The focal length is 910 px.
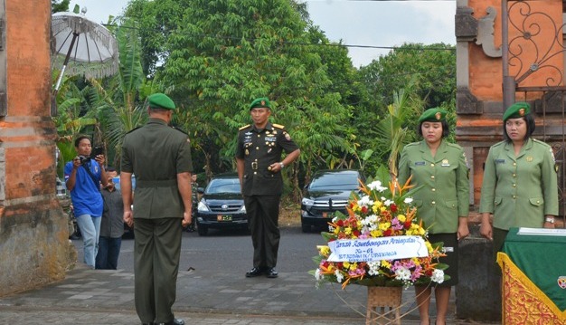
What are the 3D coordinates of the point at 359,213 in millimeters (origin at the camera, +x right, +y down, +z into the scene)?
(549, 364, 6512)

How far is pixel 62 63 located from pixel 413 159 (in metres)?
8.98

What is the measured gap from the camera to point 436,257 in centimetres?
656

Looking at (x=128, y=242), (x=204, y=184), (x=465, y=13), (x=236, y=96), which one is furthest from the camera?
(x=204, y=184)

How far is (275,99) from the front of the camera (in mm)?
30047

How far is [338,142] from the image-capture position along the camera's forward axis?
31.5 m

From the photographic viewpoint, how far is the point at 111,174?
43.6ft

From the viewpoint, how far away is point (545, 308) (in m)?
6.07

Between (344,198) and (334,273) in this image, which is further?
(344,198)

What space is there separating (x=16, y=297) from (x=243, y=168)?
2840 millimetres

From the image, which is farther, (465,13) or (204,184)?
(204,184)

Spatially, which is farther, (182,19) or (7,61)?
(182,19)

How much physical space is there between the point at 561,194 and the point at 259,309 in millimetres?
2979

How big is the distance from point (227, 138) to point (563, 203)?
23199 millimetres

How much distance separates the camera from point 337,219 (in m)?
6.55

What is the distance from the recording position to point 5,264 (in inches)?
385

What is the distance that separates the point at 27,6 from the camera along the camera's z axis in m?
10.3

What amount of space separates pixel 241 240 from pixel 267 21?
11174 millimetres

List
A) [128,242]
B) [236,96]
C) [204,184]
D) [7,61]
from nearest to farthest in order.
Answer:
[7,61] → [128,242] → [236,96] → [204,184]

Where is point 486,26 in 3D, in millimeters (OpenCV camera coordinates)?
(1818, -1209, 8086)

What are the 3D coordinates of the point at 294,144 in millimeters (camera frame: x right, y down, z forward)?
(129, -207, 10367)

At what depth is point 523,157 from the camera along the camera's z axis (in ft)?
23.5

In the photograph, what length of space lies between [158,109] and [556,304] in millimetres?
3790
